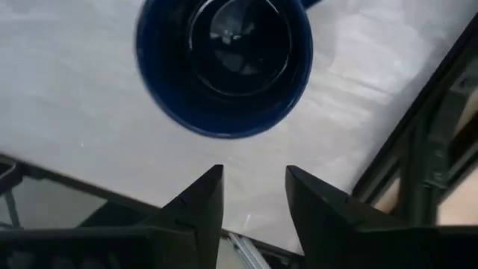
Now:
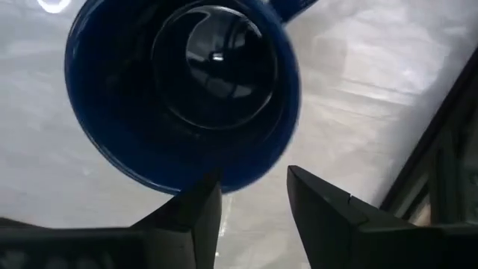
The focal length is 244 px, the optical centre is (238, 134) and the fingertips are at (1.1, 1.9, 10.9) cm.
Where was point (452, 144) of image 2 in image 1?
[423, 125]
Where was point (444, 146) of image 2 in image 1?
[417, 127]
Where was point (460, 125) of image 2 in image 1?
[432, 109]
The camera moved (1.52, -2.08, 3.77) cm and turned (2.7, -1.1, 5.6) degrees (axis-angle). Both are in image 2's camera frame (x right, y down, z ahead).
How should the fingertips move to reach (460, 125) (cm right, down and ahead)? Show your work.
Match in image 1: (432, 109)
Lens distortion: small
With the camera's turn undone = (432, 109) rotated by (-2.7, 1.1, -5.6) degrees = (436, 101)
Parallax in x = 436 − 460 = -24 px
Pixels from centre = 436 − 238 = 198 px
Depth = (focal length × move right − pixels from centre × move ahead) / parallax = (244 × 1.52 − 198 × 3.77) / (-24) = (370.88 − 746.46) / (-24) = -375.58 / (-24) = 15.6 cm
Right of the camera ≈ 14.4 cm
Down from the camera ≈ -0.5 cm
Offset = (right, down, depth) − fingertips = (14.4, -0.5, 15.6) − (1.1, 1.9, 10.9) = (13.3, -2.4, 4.7) cm
Between the fingers? no
